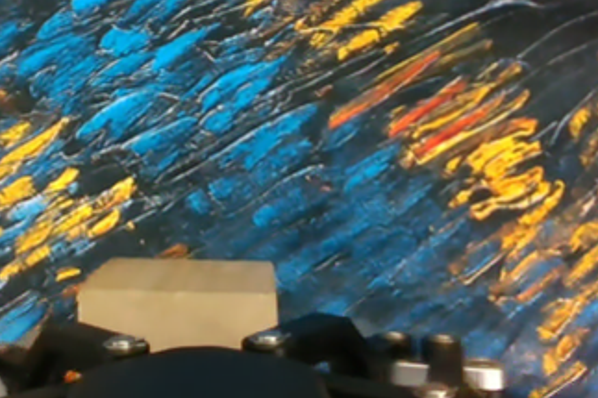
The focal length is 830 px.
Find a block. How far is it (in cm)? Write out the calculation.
Pixel: (176, 291)
Opposite edges: (76, 304), (276, 304)
Size in the image = 276 - 76 = 200 px
True size ≈ 5.8 cm
Distance = focal length × true size / size in the image = 830 × 5.8 / 200 = 24.1 cm
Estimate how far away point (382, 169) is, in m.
0.293
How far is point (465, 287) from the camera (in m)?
0.291
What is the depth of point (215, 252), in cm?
29.8
